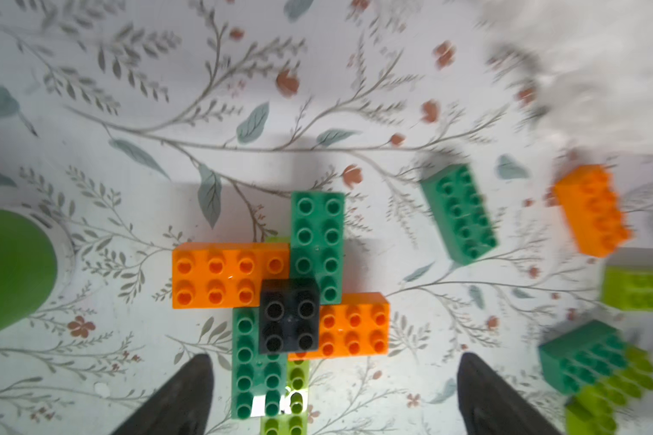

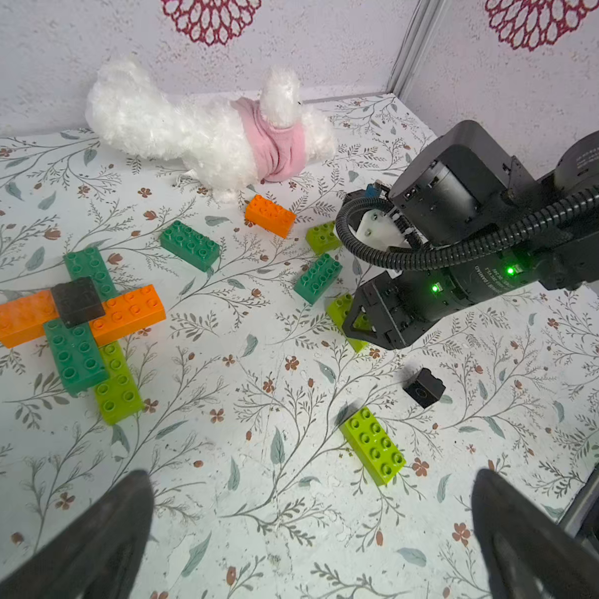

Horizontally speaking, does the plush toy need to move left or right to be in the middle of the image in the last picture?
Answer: right
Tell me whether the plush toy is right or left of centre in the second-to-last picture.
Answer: right
